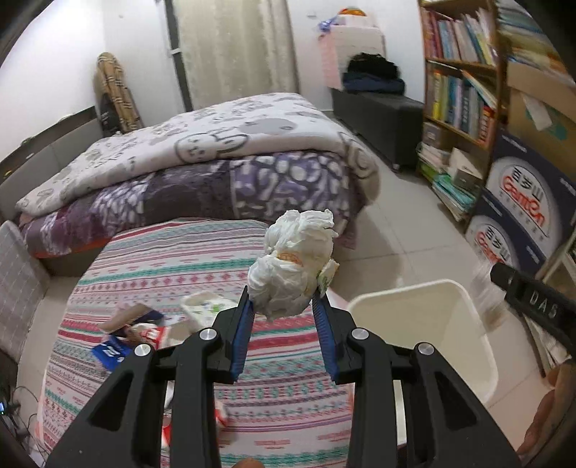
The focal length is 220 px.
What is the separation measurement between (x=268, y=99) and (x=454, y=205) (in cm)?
118.4

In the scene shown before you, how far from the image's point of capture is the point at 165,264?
0.387 m

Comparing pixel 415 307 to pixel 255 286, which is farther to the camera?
pixel 415 307

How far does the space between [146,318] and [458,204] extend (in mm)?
994

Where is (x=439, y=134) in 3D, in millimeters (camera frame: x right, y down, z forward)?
(710, -475, 747)

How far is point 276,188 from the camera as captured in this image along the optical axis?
48.1 centimetres

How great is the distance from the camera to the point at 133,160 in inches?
21.49

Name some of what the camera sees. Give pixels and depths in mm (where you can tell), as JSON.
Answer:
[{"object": "bin", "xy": [407, 292], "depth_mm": 296}, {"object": "striped blanket", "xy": [162, 259], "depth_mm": 401}, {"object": "crumpled white tissue wad", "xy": [293, 266], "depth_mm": 94}, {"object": "dark bench", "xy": [378, 112], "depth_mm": 1028}, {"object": "bookshelf", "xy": [461, 90]}]

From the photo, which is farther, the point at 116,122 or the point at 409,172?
the point at 116,122

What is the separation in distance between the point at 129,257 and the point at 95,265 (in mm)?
137

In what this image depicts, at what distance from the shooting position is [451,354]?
27.3 centimetres

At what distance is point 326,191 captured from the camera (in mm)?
461

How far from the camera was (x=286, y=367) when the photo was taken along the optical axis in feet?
0.788

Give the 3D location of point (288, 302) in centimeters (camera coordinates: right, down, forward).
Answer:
(0.2, 2.8, 9.4)

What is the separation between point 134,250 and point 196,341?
494 millimetres

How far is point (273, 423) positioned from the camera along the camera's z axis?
0.188 m

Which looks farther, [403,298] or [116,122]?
[116,122]

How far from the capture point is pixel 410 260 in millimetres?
657
